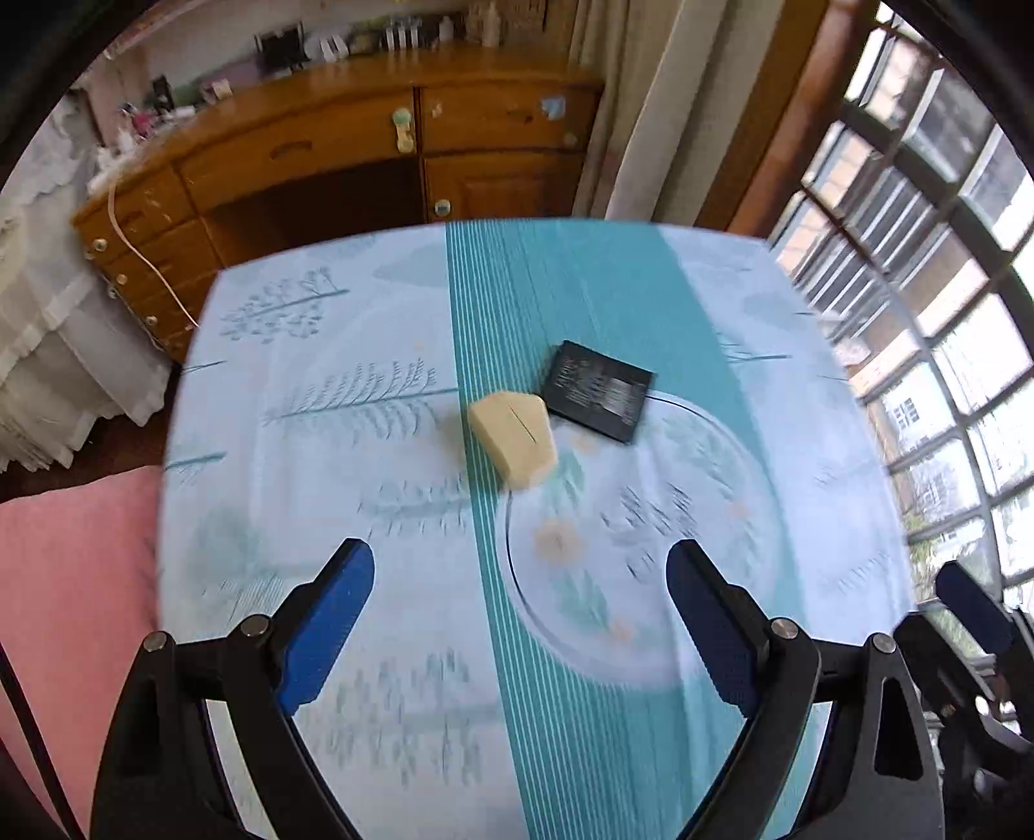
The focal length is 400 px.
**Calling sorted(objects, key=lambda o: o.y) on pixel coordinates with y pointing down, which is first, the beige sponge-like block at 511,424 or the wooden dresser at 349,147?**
the wooden dresser

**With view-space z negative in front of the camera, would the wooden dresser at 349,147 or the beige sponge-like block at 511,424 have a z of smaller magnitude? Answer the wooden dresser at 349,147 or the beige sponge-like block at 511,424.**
the beige sponge-like block

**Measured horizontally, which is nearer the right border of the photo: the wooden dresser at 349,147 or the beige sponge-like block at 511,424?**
the beige sponge-like block

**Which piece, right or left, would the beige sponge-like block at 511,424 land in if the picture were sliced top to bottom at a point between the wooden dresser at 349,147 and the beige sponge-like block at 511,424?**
right

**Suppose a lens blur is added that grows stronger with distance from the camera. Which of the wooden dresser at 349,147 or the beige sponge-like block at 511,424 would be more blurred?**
the wooden dresser

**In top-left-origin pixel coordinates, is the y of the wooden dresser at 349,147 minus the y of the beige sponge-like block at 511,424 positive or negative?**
negative

